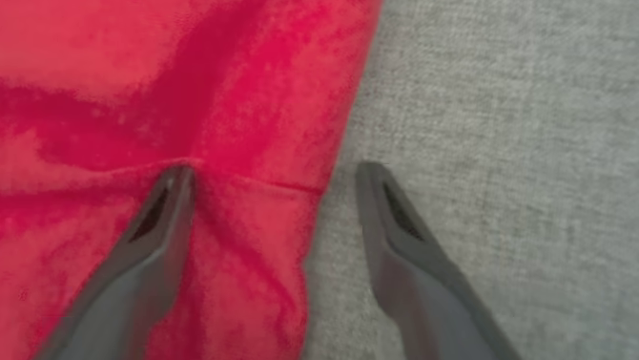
### Which one is deeper in the image, pixel (477,265) or pixel (138,301)?
Of pixel (138,301) and pixel (477,265), the one sitting further away is pixel (477,265).

### How far back from the lens is pixel (296,254)?
The picture puts pixel (296,254) at a depth of 96 millimeters.

### Give the depth of pixel (295,165) relative to the camera.
The estimated depth of pixel (295,165) from the camera is 97 millimeters.

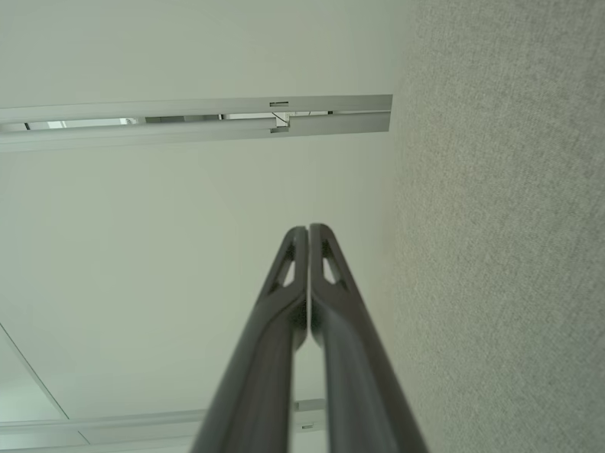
### Which one is deeper in the image, pixel (24,360) or pixel (473,39)?
Of pixel (473,39) and pixel (24,360), the one sitting further away is pixel (24,360).

### How far back from the lens is pixel (248,266)?
The picture puts pixel (248,266) at a depth of 938 millimeters.

### Give the depth of pixel (598,256) relative to the camera.
The estimated depth of pixel (598,256) from the camera is 153 millimeters.

